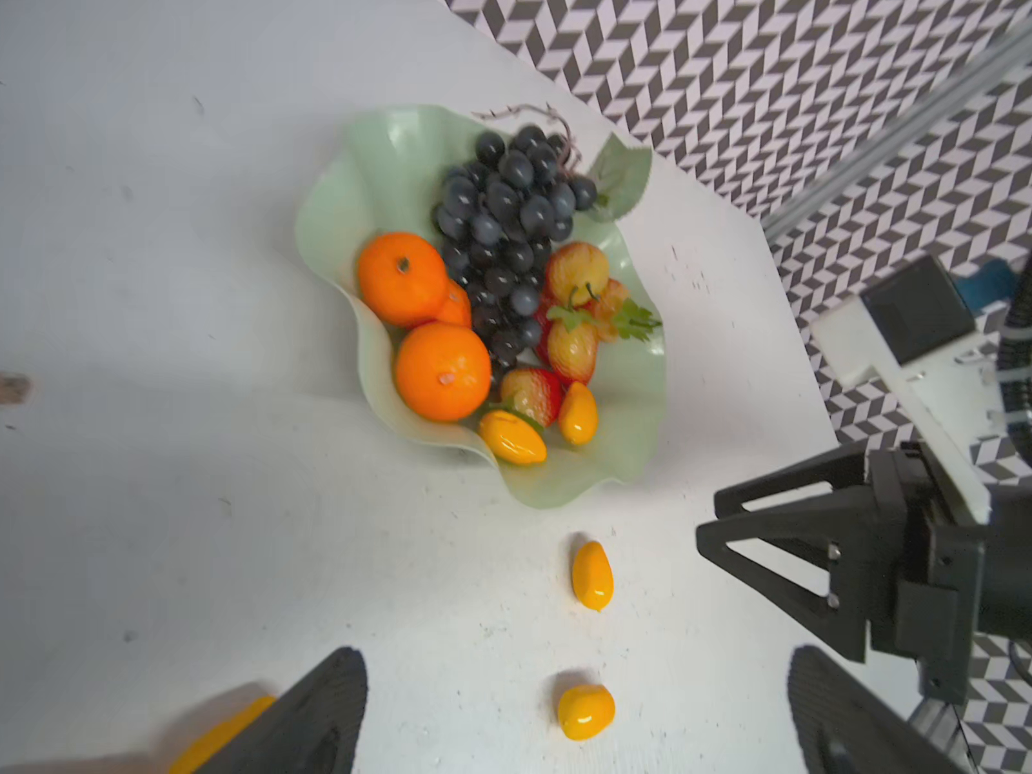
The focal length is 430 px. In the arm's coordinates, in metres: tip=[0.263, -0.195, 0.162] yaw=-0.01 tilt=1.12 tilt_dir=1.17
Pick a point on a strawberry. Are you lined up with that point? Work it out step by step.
Strawberry: pixel (530, 393)
Where the gripper would land if lowered vertically: (360, 663)
Gap right in the image ~ 0.060 m
Gap up in the image ~ 0.133 m
Image right, in the arm's axes = (cos(yaw), sin(yaw)) = (cos(-0.01), sin(-0.01)) = (1.000, -0.010)
Image up, in the arm's axes = (-sin(yaw), cos(yaw)) = (0.010, 1.000)
Move = gap right * image right + gap up * image up = 0.060 * (1.000, -0.010) + 0.133 * (0.010, 1.000) = (0.061, 0.132) m
Target = tip + move = (0.263, -0.195) + (0.061, 0.132) = (0.324, -0.063) m
Distance to move = sqrt(0.061**2 + 0.132**2) = 0.145 m
Lined up (within 0.02 m)? 0.145 >= 0.02, so no
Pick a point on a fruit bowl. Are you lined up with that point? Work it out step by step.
Fruit bowl: pixel (375, 191)
Where the gripper would land if lowered vertically: (360, 663)
Gap right in the image ~ -0.050 m (as if seen from straight overhead; perspective puts the point's pixel right of the landing spot)
Gap up in the image ~ 0.199 m
Image right, in the arm's axes = (cos(yaw), sin(yaw)) = (cos(-0.01), sin(-0.01)) = (1.000, -0.010)
Image up, in the arm's axes = (-sin(yaw), cos(yaw)) = (0.010, 1.000)
Move = gap right * image right + gap up * image up = -0.050 * (1.000, -0.010) + 0.199 * (0.010, 1.000) = (-0.048, 0.200) m
Target = tip + move = (0.263, -0.195) + (-0.048, 0.200) = (0.215, 0.005) m
Distance to move = sqrt((-0.048)**2 + 0.200**2) = 0.206 m
Lined up (within 0.02 m)? 0.206 >= 0.02, so no
